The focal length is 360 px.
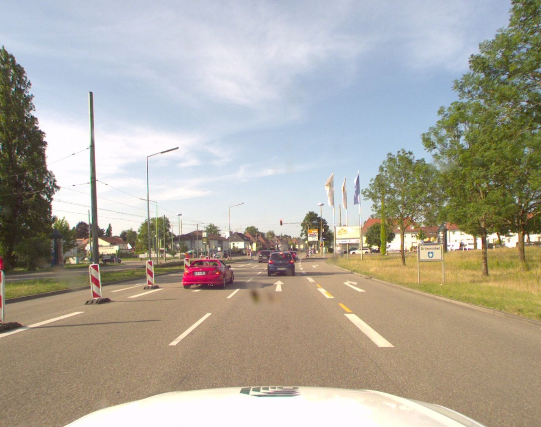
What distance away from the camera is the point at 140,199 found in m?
47.7

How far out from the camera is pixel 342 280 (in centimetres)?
1786

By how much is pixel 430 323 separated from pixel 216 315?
184 inches

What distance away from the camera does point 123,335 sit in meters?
6.27

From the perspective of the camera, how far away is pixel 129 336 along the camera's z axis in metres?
6.19

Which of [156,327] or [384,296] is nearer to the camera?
[156,327]

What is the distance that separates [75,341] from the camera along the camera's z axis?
228 inches

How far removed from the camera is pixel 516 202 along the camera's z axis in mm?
25175

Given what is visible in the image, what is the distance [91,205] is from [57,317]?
13.6 m

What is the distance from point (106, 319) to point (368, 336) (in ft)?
18.6

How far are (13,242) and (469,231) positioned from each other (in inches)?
2131

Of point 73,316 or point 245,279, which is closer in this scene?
point 73,316

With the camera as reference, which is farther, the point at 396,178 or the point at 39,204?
the point at 39,204

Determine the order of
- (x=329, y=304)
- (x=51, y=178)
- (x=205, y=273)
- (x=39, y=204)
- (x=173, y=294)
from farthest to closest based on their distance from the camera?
(x=51, y=178), (x=39, y=204), (x=205, y=273), (x=173, y=294), (x=329, y=304)

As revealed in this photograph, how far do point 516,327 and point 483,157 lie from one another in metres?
11.3

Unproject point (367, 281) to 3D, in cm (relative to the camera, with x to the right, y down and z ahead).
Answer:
(484, 335, 1770)

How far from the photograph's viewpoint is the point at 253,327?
22.8 ft

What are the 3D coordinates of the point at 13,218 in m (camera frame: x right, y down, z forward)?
(-36.61, 0.77, 50.63)

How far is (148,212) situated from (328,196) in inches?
1014

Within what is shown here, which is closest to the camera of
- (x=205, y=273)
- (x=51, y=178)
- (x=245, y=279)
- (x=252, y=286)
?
(x=205, y=273)

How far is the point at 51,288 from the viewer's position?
45.1ft

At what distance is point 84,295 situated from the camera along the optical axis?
1246cm

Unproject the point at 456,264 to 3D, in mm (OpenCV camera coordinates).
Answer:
(13310, 3651, 25724)
